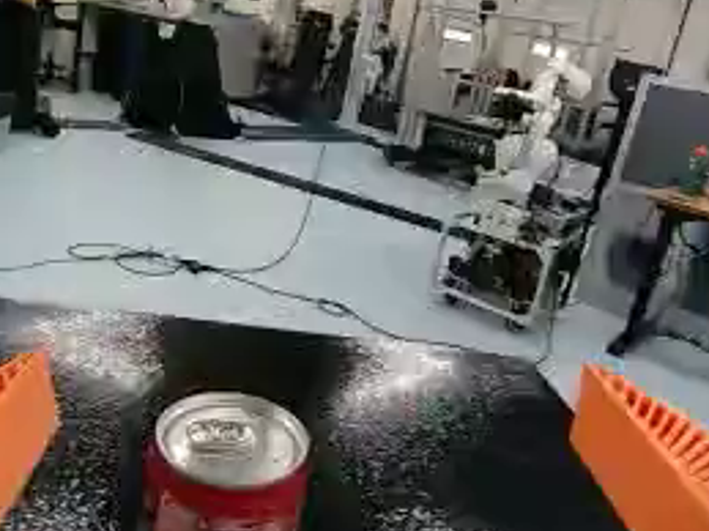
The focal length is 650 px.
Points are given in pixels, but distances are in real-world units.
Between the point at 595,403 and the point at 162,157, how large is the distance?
485.6cm

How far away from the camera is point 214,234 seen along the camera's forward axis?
329.7cm

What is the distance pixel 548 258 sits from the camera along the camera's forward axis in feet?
9.49

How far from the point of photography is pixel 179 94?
5393 mm

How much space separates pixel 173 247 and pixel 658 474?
9.777 feet

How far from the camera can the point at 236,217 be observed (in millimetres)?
3655

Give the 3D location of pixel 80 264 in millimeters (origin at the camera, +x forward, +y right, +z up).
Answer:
(2587, -1109, 2)

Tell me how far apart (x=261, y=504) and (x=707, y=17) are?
824.1 centimetres

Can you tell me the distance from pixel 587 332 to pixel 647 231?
616 mm

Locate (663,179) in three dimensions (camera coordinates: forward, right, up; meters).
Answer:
(3.230, 1.488, 0.418)

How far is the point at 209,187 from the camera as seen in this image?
4169mm

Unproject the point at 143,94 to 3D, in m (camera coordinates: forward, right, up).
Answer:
(5.542, -1.848, 1.485)

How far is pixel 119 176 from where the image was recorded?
13.041 feet

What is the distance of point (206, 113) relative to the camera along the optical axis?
5.65m

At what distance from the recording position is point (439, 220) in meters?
4.52

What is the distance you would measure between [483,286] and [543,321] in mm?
320

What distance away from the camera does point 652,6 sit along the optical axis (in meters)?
7.23
